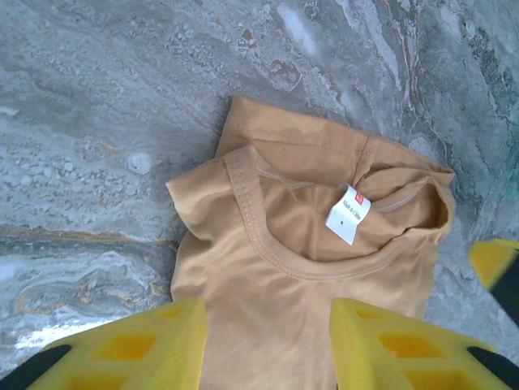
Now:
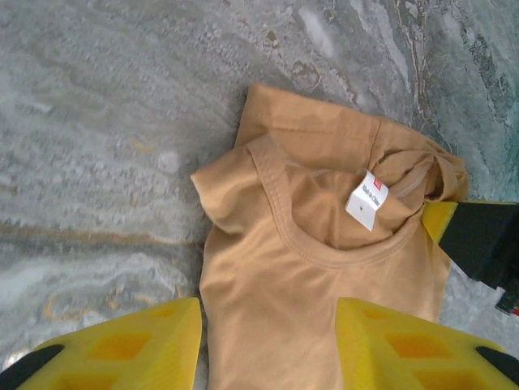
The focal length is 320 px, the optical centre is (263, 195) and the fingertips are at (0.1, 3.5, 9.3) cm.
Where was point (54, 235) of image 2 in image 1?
[24, 234]
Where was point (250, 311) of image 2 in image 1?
[221, 314]
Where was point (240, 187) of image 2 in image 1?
[213, 197]
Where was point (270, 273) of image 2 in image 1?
[242, 279]
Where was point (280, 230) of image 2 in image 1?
[253, 240]
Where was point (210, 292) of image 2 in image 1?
[180, 293]
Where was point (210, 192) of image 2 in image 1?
[183, 200]
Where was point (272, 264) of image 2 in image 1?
[244, 271]
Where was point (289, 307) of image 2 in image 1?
[259, 313]
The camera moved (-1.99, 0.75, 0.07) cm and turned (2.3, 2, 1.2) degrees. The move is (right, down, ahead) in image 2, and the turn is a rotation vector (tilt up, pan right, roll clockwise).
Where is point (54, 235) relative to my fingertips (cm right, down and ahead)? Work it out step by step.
Match in image 1: (24, 234)
Lens distortion: small
With the camera's turn undone = (24, 234) rotated by (-2.3, -2, -1.2) degrees = (6, 254)
Shift in x = 6 − 54 = -48 px
Pixels from centre = 6 − 263 = -257 px
Depth = (focal length × move right − pixels from centre × move ahead) ÷ shift = (320 × (-1.99) − (-257) × 0.07) ÷ (-48) = (-636.8 − (-17.99)) ÷ (-48) = -618.81 ÷ (-48) = 12.9 cm
Right of the camera = (x − centre x) × depth ÷ focal length = (54 − 263) × 12.9 ÷ 320 = -8.4 cm
Down from the camera = (y − centre y) × depth ÷ focal length = (235 − 195) × 12.9 ÷ 320 = 1.6 cm
Offset = (right, down, depth) − fingertips = (-8.4, 1.6, 12.9) − (0.1, 3.5, 9.3) = (-8.5, -1.9, 3.6) cm
Between the fingers? no
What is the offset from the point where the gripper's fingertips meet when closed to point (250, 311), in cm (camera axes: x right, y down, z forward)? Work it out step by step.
Match in image 1: (221, 314)
Lens distortion: small
With the camera's turn undone = (221, 314) rotated by (-2.3, -2, -1.2) degrees = (212, 331)
Shift in x = 212 − 250 = -38 px
Pixels from centre = 212 − 263 = -51 px
Depth = (focal length × move right − pixels from centre × move ahead) ÷ shift = (320 × (-1.99) − (-51) × 0.07) ÷ (-38) = (-636.8 − (-3.57)) ÷ (-38) = -633.23 ÷ (-38) = 16.7 cm
Right of the camera = (x − centre x) × depth ÷ focal length = (250 − 263) × 16.7 ÷ 320 = -0.7 cm
Down from the camera = (y − centre y) × depth ÷ focal length = (311 − 195) × 16.7 ÷ 320 = 6.1 cm
Offset = (right, down, depth) − fingertips = (-0.7, 6.1, 16.7) − (0.1, 3.5, 9.3) = (-0.8, 2.6, 7.4) cm
Between the fingers? no
